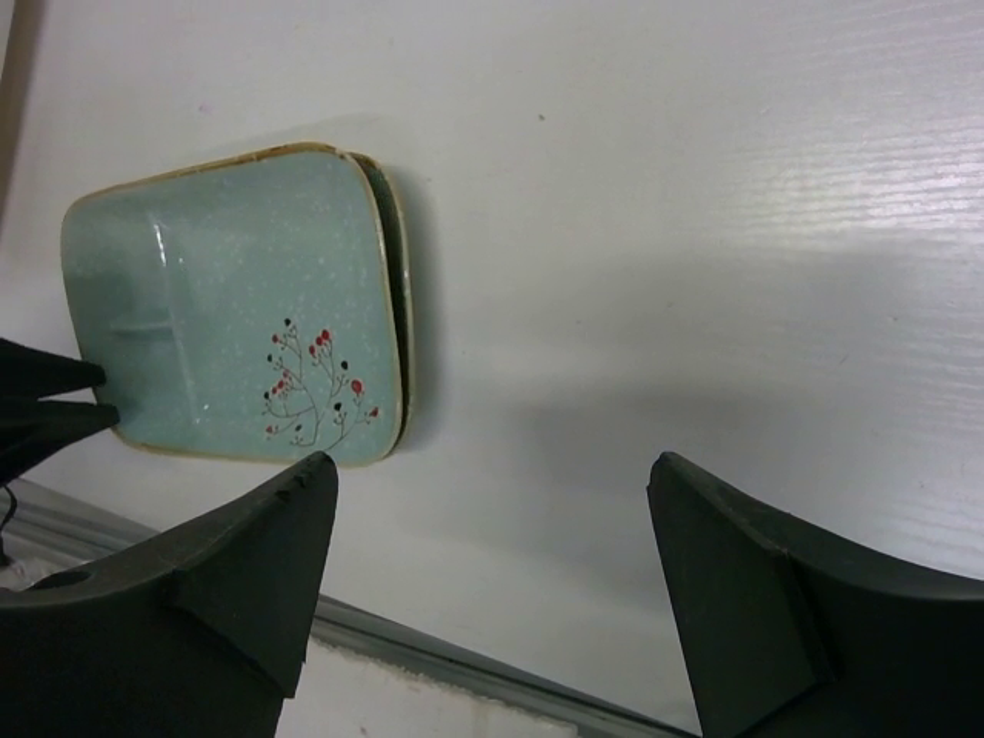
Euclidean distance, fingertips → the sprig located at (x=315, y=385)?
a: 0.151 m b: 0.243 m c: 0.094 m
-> a
